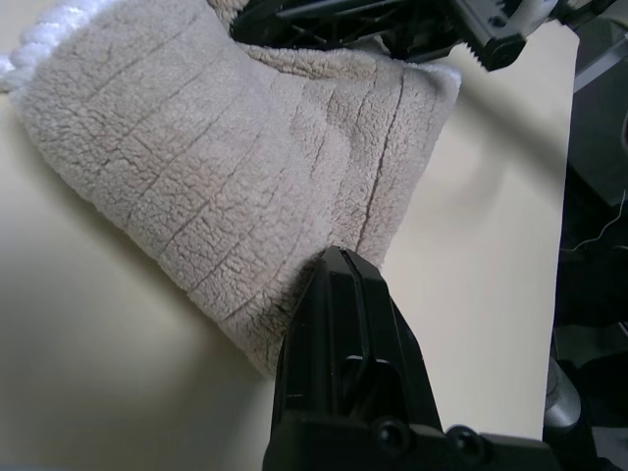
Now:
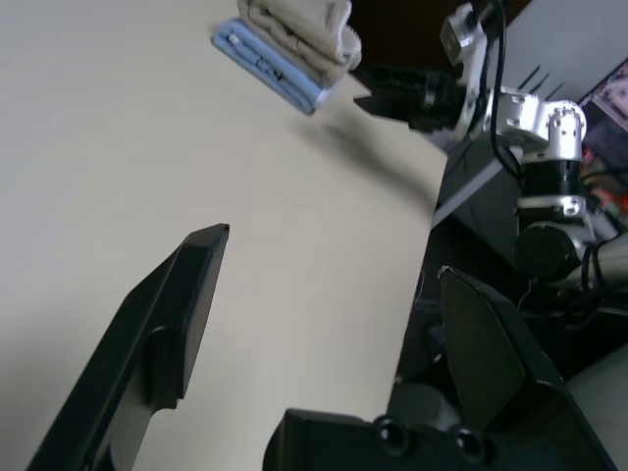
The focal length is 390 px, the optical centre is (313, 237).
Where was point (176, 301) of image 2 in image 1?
on the gripper
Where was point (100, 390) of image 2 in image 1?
on the gripper
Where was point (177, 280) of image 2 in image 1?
on the gripper
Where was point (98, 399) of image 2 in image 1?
on the gripper
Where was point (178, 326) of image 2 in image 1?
on the gripper
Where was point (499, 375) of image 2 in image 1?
on the gripper
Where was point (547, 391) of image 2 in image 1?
on the gripper
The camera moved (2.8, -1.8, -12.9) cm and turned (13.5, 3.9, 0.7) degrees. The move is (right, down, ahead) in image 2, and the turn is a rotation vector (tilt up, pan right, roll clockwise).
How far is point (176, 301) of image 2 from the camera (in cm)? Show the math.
Same point in image 1: it moves with the camera, so can't triangulate
Estimated depth ~ 8.1 cm
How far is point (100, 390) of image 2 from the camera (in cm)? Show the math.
Same point in image 1: it moves with the camera, so can't triangulate
Estimated depth ~ 6.1 cm
